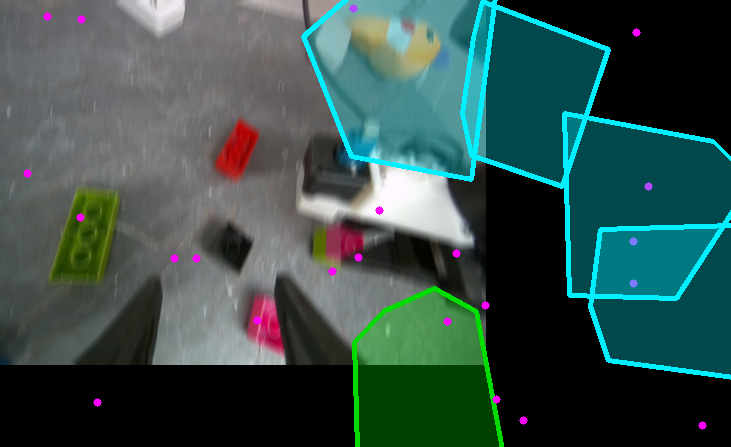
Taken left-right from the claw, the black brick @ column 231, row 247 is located 12 millimetres right.
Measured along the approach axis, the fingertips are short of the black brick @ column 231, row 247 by 82 millimetres.
